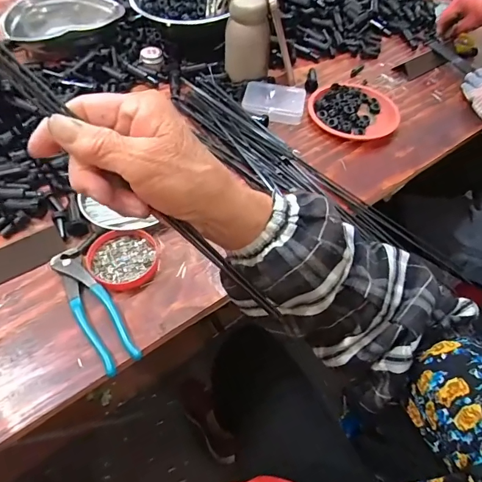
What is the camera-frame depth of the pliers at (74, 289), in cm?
43.7
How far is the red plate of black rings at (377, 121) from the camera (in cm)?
70.7
